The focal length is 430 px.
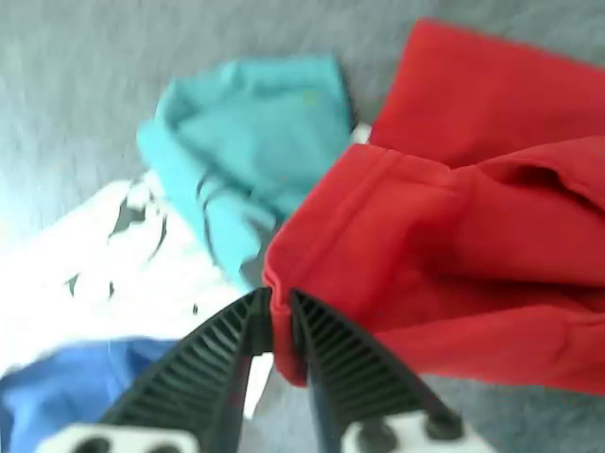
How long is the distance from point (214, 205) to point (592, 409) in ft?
0.797

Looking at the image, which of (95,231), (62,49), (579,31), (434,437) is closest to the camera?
(434,437)

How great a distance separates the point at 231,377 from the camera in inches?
3.60

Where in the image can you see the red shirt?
(454, 237)

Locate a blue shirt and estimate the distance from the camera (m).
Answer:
[66, 397], 0.252 m

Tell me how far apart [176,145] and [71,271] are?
129 millimetres

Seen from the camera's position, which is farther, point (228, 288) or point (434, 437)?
point (228, 288)

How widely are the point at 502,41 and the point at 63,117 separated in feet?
1.031

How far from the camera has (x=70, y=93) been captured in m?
0.333

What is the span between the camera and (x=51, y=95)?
1.108 ft

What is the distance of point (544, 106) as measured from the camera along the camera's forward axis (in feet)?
0.745

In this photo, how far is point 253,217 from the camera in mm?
201

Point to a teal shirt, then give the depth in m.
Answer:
(256, 142), 0.229 m

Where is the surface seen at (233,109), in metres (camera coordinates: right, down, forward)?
(-0.037, -0.065, 0.234)

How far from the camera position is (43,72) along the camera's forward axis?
13.37 inches

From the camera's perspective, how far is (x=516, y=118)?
0.750 ft

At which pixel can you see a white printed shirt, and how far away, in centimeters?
(114,256), 28.3 centimeters

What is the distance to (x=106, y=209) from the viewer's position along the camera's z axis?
30.0 centimetres

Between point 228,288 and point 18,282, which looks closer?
point 228,288

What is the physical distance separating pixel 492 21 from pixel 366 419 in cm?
26.2

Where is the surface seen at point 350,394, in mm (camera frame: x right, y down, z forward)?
(10, 34, 86)
